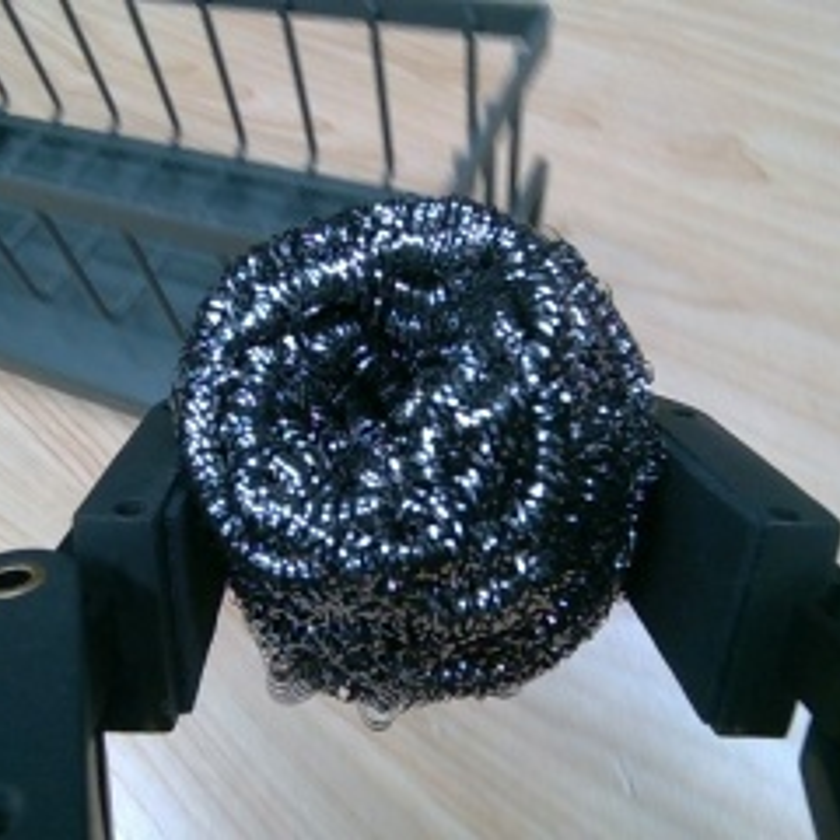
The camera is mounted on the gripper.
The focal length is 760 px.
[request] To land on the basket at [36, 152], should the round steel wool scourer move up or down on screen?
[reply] up
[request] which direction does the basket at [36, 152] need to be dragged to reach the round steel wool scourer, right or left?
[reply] right
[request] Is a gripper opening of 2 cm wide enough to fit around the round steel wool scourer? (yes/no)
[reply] no
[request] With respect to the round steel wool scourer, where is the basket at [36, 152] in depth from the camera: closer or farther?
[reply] farther
